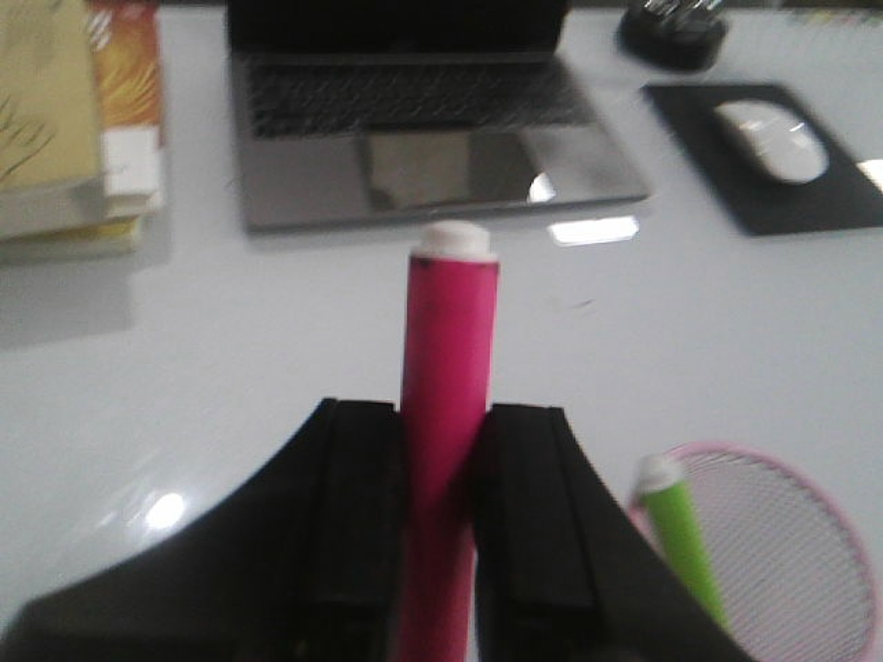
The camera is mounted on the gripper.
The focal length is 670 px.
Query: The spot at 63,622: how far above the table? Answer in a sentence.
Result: Its height is 9.6 in.
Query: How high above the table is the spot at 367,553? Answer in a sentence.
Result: Its height is 9.3 in.
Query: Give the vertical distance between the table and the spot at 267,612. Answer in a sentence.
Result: Its height is 9.5 in.
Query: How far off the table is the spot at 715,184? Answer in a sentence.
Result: Its height is 0.0 in.
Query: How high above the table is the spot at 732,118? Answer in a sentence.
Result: It's 0.8 in up.
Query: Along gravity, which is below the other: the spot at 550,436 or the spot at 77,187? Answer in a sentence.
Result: The spot at 77,187 is lower.
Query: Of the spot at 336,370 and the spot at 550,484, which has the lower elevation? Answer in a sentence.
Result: The spot at 336,370 is lower.
